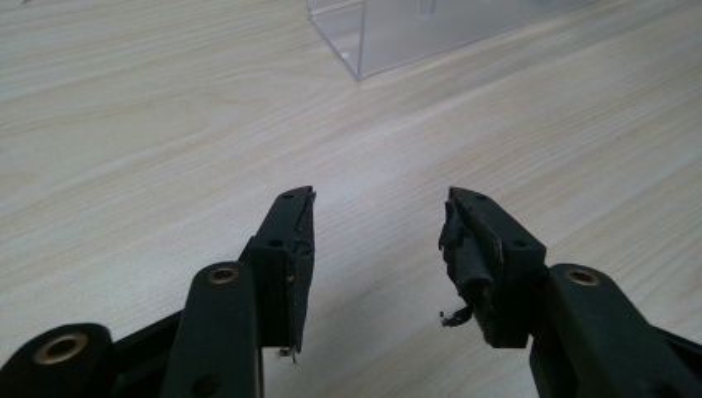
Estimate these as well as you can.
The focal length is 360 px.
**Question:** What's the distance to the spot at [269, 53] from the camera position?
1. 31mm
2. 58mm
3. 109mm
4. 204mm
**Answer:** 4

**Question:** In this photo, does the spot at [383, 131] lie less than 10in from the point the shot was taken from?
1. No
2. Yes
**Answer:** 2

